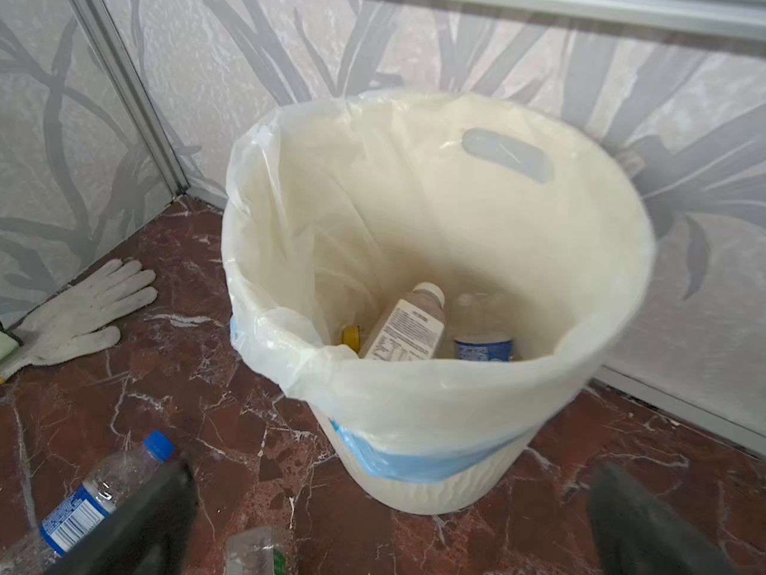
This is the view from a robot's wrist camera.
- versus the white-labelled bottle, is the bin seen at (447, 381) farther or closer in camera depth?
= closer
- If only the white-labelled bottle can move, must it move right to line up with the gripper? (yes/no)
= No
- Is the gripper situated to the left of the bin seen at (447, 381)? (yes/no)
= Yes
